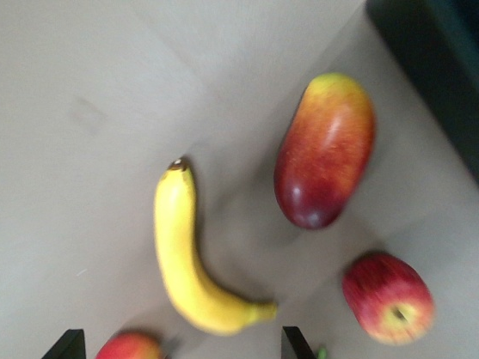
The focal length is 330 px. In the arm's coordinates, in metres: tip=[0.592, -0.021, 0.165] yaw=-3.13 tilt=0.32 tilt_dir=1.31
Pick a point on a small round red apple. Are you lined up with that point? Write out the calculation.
Small round red apple: pixel (388, 296)
Where the gripper would land: (210, 207)
Error right in the picture ≈ 0.151 m
Error up in the picture ≈ -0.054 m
Picture right, in the arm's axes = (cos(yaw), sin(yaw)) = (cos(-3.13), sin(-3.13)) = (-1.000, -0.012)
Picture up, in the arm's axes = (-sin(yaw), cos(yaw)) = (0.012, -1.000)
Move = error right × picture right + error up × picture up = 0.151 × (-1.000, -0.012) + (-0.054) × (0.012, -1.000) = (-0.152, 0.052) m
New position = tip + move = (0.592, -0.021) + (-0.152, 0.052) = (0.440, 0.031) m
Length of the move = √((-0.152)² + 0.052²) = 0.161 m
Lined up (within 0.02 m)? 0.161 ≥ 0.02, so no
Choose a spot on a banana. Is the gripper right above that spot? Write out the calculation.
Banana: pixel (214, 309)
Where the gripper would land: (210, 207)
Error right in the picture ≈ 0.006 m
Error up in the picture ≈ -0.094 m
Picture right, in the arm's axes = (cos(yaw), sin(yaw)) = (cos(-3.13), sin(-3.13)) = (-1.000, -0.012)
Picture up, in the arm's axes = (-sin(yaw), cos(yaw)) = (0.012, -1.000)
Move = error right × picture right + error up × picture up = 0.006 × (-1.000, -0.012) + (-0.094) × (0.012, -1.000) = (-0.007, 0.094) m
New position = tip + move = (0.592, -0.021) + (-0.007, 0.094) = (0.585, 0.073) m
Length of the move = √((-0.007)² + 0.094²) = 0.094 m
Lined up (within 0.02 m)? 0.094 ≥ 0.02, so no
